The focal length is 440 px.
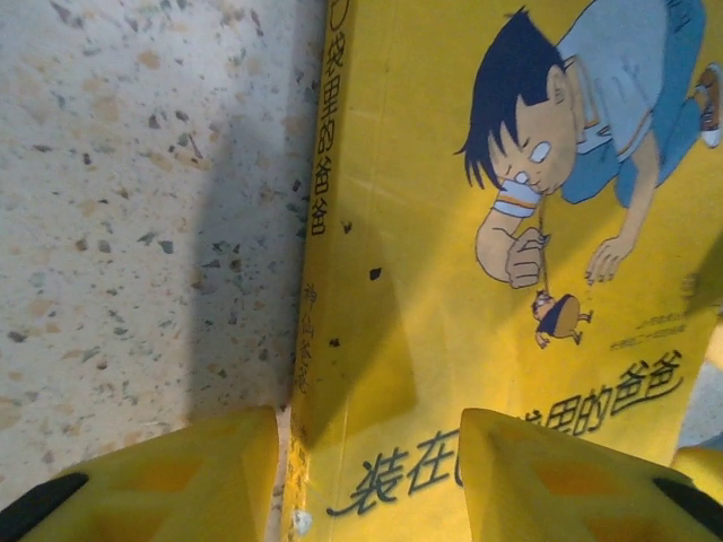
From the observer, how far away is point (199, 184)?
80mm

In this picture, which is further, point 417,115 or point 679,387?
point 679,387

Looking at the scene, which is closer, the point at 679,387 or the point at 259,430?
the point at 259,430

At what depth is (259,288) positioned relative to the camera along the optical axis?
0.295ft

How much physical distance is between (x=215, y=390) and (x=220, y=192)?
0.040m

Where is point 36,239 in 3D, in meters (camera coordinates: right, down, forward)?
(-0.052, -0.005, 0.070)

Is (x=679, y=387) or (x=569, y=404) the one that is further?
(x=679, y=387)

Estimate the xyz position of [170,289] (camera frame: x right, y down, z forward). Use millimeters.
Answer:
(-36, 4, 82)

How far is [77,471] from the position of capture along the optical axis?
0.065 meters

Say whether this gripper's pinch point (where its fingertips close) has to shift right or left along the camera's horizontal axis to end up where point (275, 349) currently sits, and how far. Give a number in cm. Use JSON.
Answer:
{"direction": "left", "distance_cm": 2.0}

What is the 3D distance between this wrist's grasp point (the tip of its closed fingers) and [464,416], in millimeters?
21

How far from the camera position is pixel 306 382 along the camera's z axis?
0.298 feet

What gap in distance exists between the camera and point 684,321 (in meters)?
0.144

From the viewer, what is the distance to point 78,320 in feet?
0.248

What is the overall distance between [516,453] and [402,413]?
0.113ft

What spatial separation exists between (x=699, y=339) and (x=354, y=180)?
0.143 meters

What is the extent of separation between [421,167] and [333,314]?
34 millimetres

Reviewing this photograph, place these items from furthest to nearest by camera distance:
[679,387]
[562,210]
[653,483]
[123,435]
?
[679,387] → [562,210] → [123,435] → [653,483]

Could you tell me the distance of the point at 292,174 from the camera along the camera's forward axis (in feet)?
0.288

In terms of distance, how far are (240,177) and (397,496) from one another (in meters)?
0.082

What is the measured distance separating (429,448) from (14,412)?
0.084m

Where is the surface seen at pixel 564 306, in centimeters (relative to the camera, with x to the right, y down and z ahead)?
(5.4, 1.0, 11.7)

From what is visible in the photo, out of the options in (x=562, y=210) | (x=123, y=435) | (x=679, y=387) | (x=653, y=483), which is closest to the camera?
(x=653, y=483)

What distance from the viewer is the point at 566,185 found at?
0.107 meters

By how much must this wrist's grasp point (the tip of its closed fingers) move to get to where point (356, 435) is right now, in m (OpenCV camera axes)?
(-0.002, 0.002, 0.003)

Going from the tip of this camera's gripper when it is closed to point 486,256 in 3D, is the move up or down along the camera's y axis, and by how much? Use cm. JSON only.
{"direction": "up", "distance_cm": 3.7}

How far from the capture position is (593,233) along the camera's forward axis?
11.5cm
